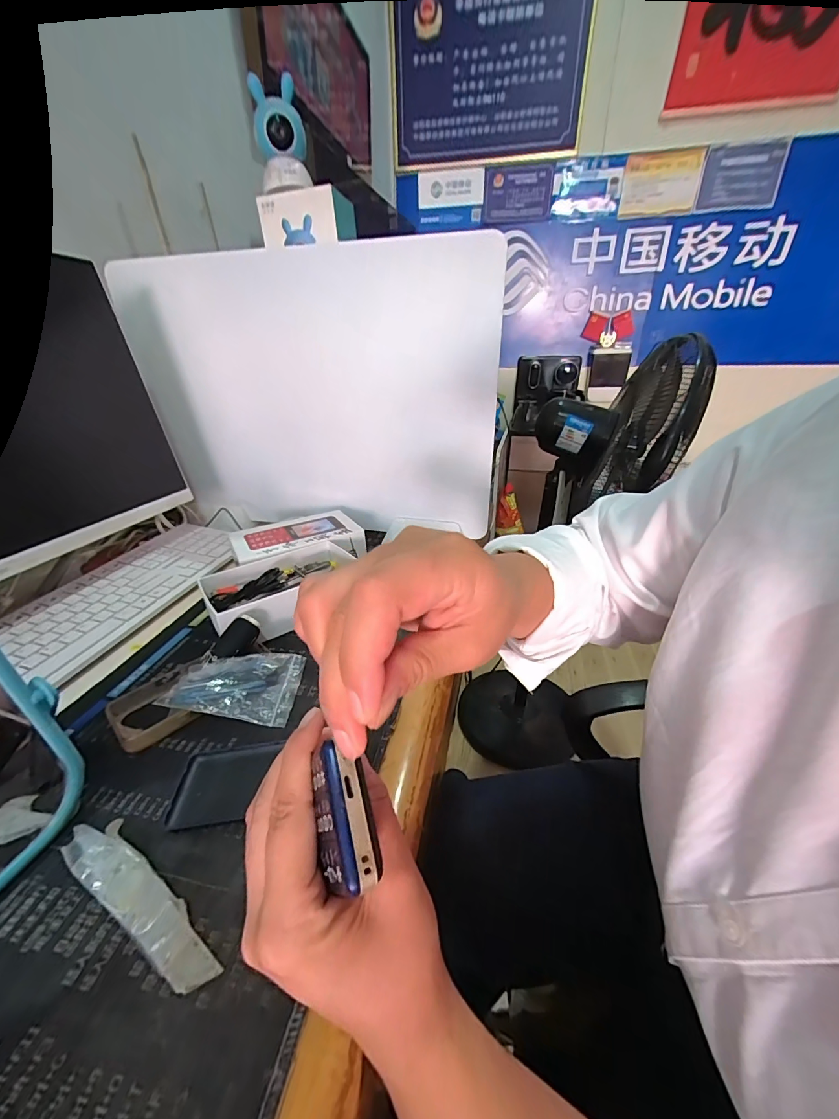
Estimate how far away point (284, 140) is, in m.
0.554
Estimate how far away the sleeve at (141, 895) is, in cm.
22.8
